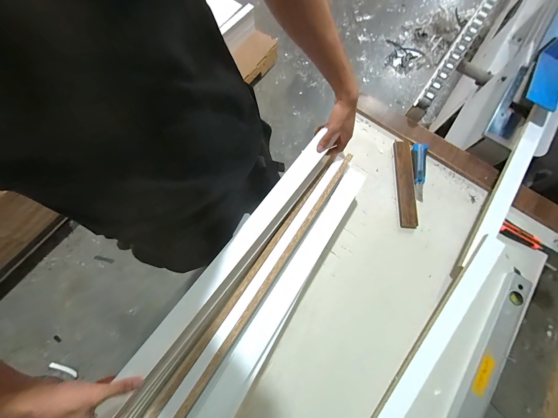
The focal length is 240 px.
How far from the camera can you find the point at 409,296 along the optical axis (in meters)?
0.60

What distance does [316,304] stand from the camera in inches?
24.50

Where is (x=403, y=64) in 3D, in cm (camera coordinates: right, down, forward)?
(95.6, -111.2, 188.5)

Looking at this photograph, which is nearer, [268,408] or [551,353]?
[268,408]

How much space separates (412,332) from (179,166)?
0.60 m

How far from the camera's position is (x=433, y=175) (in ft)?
2.36

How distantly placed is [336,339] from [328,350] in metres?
0.03

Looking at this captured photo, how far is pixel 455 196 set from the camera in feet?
2.33

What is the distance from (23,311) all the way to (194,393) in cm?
127.8

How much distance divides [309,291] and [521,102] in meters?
0.84

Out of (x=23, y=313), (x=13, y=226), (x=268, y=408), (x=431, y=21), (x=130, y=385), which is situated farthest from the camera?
(x=431, y=21)

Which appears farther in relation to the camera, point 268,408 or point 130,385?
point 268,408

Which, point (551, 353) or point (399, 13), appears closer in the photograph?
point (551, 353)

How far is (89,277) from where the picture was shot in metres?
1.34

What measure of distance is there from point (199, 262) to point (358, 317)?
418 millimetres

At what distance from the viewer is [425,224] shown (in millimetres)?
679

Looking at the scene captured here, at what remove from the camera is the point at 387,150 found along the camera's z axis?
0.75 m

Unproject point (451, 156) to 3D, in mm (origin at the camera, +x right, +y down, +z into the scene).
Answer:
(508, -155, 722)

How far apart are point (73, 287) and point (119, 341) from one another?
1.295 ft

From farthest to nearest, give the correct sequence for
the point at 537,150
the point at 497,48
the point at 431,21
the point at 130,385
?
the point at 431,21 → the point at 497,48 → the point at 537,150 → the point at 130,385

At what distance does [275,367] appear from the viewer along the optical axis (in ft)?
1.88

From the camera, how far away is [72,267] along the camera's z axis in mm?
1346

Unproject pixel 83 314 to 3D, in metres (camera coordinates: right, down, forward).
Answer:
(-1.017, 0.547, 1.269)
